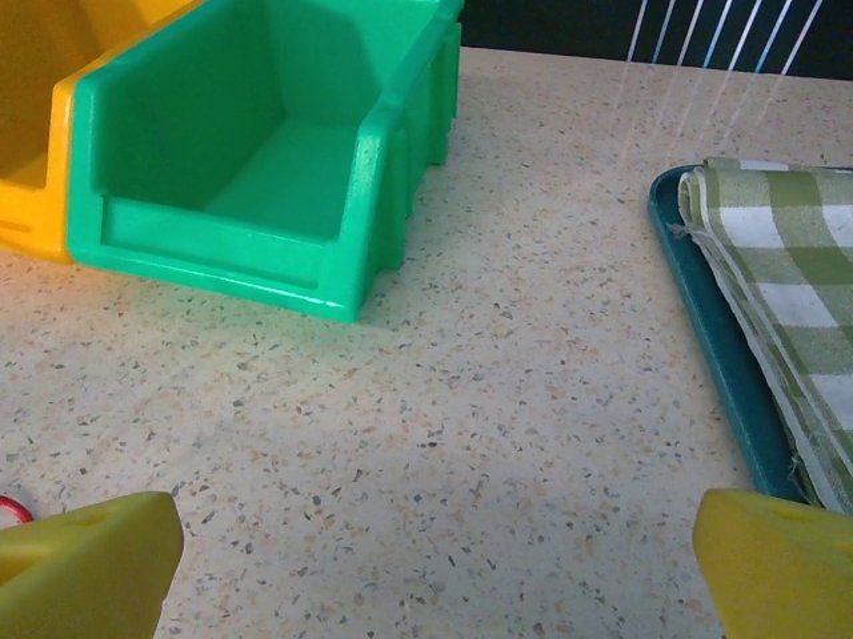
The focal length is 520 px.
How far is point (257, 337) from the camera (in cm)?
21.7
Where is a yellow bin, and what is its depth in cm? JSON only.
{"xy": [55, 40], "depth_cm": 29.8}
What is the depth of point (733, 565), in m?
0.08
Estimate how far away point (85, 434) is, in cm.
18.7
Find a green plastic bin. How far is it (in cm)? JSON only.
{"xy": [253, 149], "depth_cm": 29.9}
